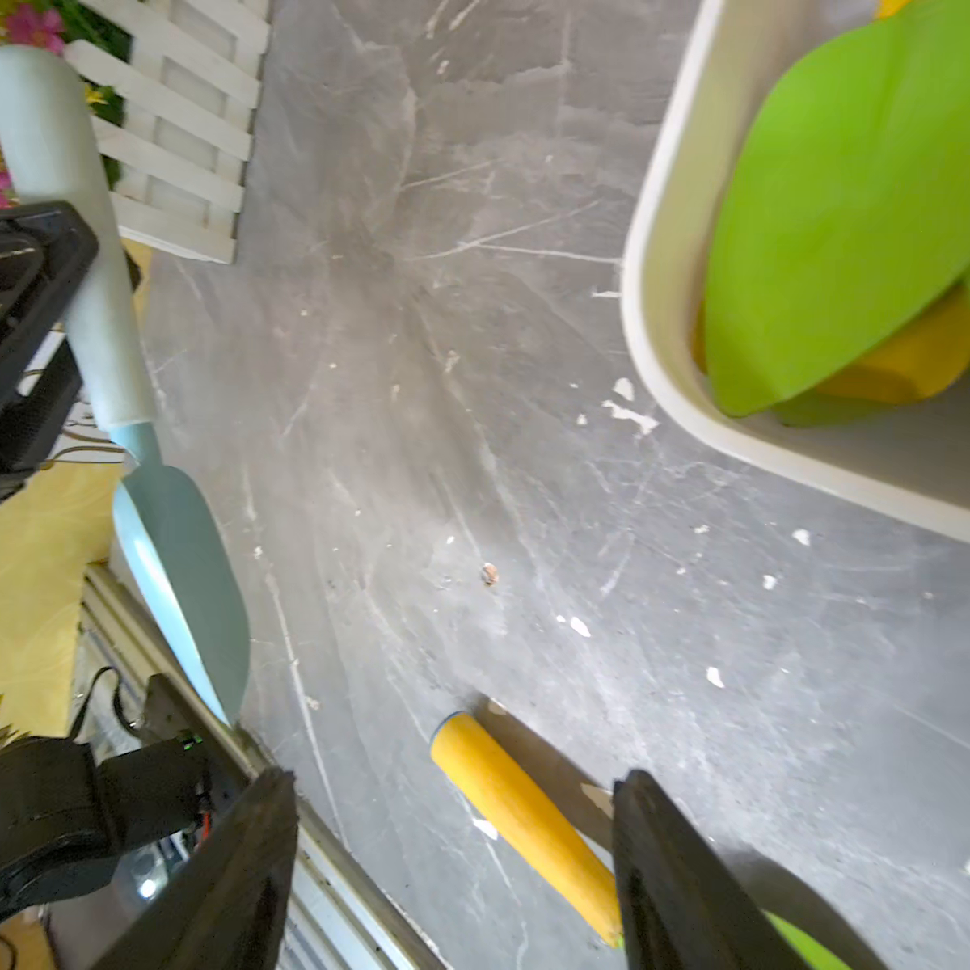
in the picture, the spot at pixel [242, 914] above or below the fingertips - Below
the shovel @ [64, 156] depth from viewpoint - 16.4 cm
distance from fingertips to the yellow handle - 15.4 cm
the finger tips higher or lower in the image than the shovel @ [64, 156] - Lower
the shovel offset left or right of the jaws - Left 11.5 cm
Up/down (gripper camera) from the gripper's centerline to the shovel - Up
